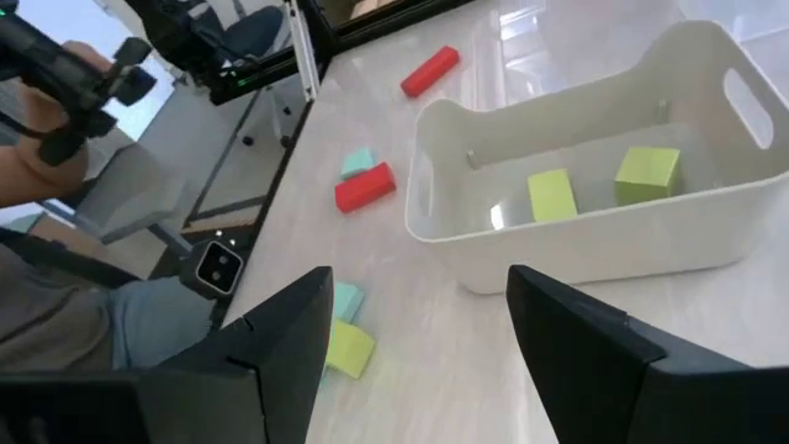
### Loading items starting from the right side of the image, is the yellow-green block at pixel [551, 196] loaded after or before the small teal block at pixel [360, 160]?
Before

### If the image were displayed upside down on a monitor, which of the red block at pixel [434, 68] or the small teal block at pixel [360, 160] would a viewer see further up the screen?
The small teal block

### Would moving the small teal block at pixel [360, 160] leftward in the camera view bring it horizontally closer to the yellow-green block at pixel [551, 196]?
No

